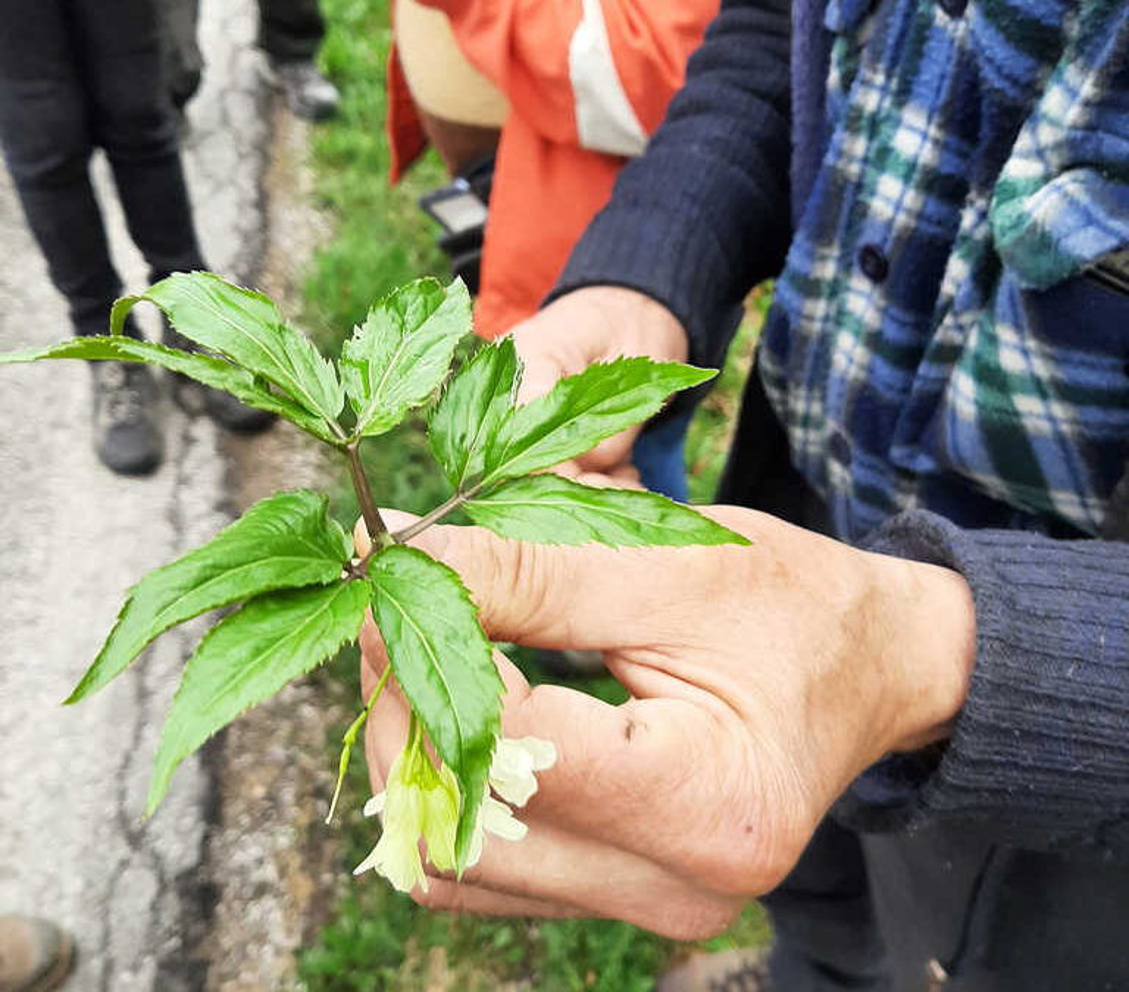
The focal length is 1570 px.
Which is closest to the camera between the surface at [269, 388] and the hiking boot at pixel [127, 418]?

It looks like the surface at [269, 388] is nearer.

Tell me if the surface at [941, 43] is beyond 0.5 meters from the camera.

Yes.

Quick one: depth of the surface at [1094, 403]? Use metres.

Around 1.090 meters.

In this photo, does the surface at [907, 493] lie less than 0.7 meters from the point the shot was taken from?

No.

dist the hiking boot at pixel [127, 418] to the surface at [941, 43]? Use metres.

Approximately 1.546 meters.

